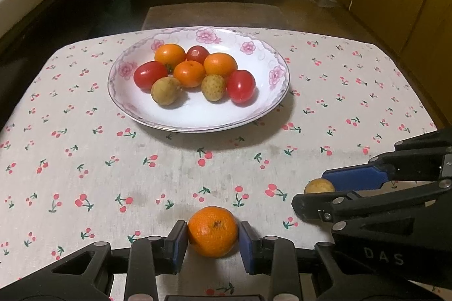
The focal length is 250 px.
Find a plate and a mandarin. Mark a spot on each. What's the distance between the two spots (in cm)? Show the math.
Plate: pixel (268, 103), depth ≈ 21.2 cm
Mandarin: pixel (213, 231), depth ≈ 14.3 cm
Gap across the image ≈ 10.9 cm
Depth gap = 21.2 - 14.3 = 6.9 cm
Total distance = √(gap across the image² + depth gap²) = √(10.9² + 6.9²) = 12.9 cm
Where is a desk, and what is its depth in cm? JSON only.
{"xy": [83, 152], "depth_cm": 21.3}
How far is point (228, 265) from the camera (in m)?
0.167
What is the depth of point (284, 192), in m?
0.198
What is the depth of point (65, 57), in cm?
31.0
